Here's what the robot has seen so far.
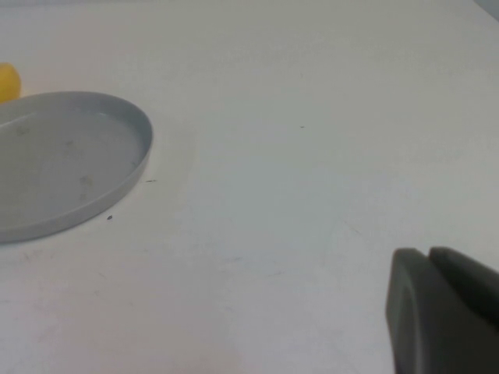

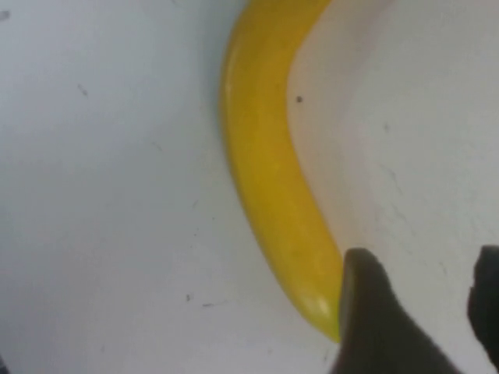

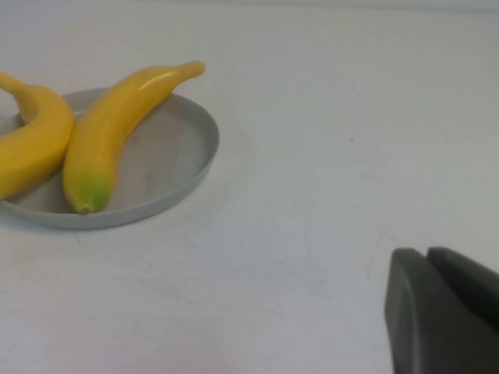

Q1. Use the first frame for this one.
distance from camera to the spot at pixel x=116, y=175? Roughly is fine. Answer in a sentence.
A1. Along the camera's viewing axis, the spot at pixel x=116, y=175 is 369 mm out.

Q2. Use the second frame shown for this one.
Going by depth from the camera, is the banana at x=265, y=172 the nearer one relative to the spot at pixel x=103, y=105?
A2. yes

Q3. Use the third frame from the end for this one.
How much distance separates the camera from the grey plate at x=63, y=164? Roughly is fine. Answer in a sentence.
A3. From the lens, the grey plate at x=63, y=164 is about 381 mm away.

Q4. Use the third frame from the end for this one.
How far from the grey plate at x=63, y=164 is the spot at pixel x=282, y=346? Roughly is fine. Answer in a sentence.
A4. The Euclidean distance from the spot at pixel x=282, y=346 to the grey plate at x=63, y=164 measures 233 mm.

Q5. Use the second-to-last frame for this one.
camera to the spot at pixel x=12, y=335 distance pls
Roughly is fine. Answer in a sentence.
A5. Measured from the camera, the spot at pixel x=12, y=335 is 304 mm away.

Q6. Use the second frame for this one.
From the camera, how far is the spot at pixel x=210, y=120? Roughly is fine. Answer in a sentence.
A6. Relative to the camera, the spot at pixel x=210, y=120 sits at a depth of 280 mm.

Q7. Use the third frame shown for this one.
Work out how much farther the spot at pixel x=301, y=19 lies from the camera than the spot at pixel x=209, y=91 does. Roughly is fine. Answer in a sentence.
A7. The additional distance from the camera to the spot at pixel x=301, y=19, beyond the spot at pixel x=209, y=91, is 167 mm.

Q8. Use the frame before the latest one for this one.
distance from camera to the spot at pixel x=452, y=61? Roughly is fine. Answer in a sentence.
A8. The spot at pixel x=452, y=61 sits 250 mm from the camera.

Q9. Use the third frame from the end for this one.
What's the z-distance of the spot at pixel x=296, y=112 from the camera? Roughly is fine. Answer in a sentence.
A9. The spot at pixel x=296, y=112 appears at a camera distance of 442 mm.

